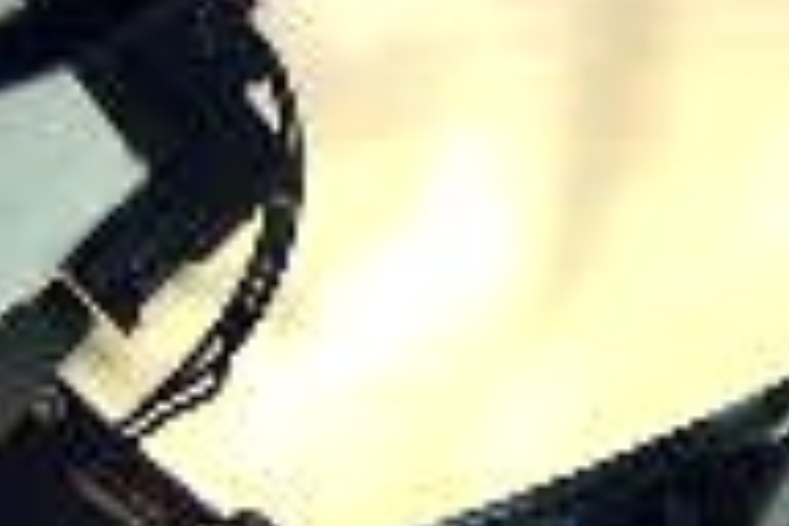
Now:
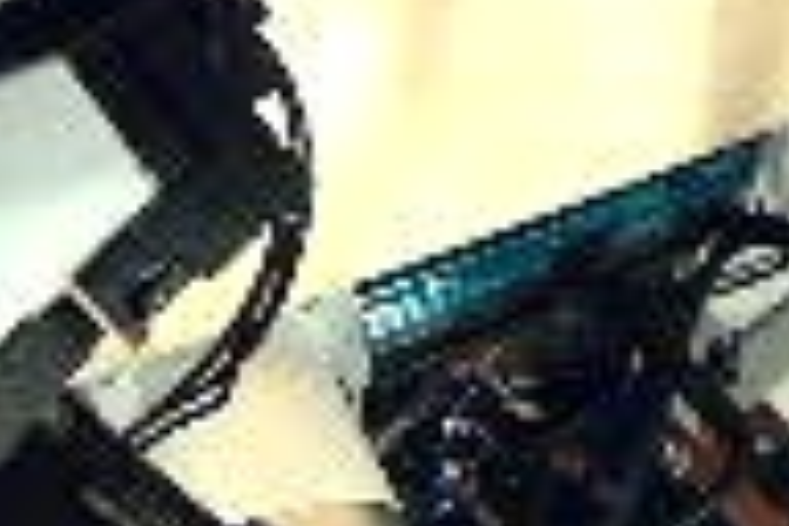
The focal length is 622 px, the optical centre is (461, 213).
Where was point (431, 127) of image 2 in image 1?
[581, 375]
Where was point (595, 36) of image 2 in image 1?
[759, 274]
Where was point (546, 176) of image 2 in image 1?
[678, 405]
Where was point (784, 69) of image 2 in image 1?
out of view
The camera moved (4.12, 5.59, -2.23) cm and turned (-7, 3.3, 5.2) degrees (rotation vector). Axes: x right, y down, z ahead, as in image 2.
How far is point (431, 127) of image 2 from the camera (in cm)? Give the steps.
In image 1: (581, 375)
Lens distortion: small
Corrected for the turn = (581, 375) rotated by (7, -3.3, -5.2) degrees = (552, 285)
Disparity in y = 285 - 127 = 158 px
Pixels from centre = 285 - 213 = 72 px
Depth = (focal length · move down - pixels from centre · move ahead) / disparity = (622 · 5.59 - 72 · (-2.23)) / 158 = (3476.98 - (-160.56)) / 158 = 3637.54 / 158 = 23.0 cm
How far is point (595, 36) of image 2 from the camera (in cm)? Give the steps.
In image 1: (759, 274)
Lens distortion: too large to triangulate
Depth by eye ≈ 23.6 cm
